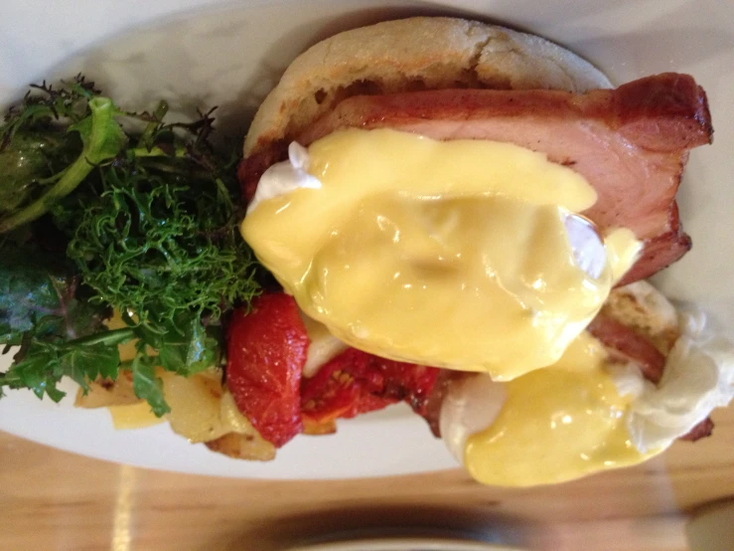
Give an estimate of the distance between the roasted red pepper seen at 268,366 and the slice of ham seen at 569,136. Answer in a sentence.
Between the roasted red pepper seen at 268,366 and the slice of ham seen at 569,136, the distance is 9.8 cm.
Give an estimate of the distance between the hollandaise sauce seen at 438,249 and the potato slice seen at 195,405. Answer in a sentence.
Between the hollandaise sauce seen at 438,249 and the potato slice seen at 195,405, the distance is 9.4 cm.
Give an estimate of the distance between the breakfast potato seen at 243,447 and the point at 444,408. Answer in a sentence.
Between the breakfast potato seen at 243,447 and the point at 444,408, the distance is 6.3 cm.
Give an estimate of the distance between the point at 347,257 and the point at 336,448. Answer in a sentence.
Between the point at 347,257 and the point at 336,448, the distance is 10.3 cm.
